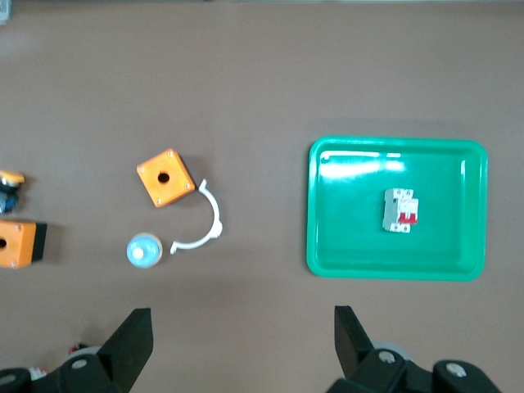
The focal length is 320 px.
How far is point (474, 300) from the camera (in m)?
0.613
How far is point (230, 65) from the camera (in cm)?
61.8
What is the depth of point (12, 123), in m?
0.623
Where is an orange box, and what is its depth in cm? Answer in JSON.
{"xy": [166, 179], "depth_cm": 56.4}
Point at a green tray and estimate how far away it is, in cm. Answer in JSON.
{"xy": [352, 168], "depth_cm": 61.6}
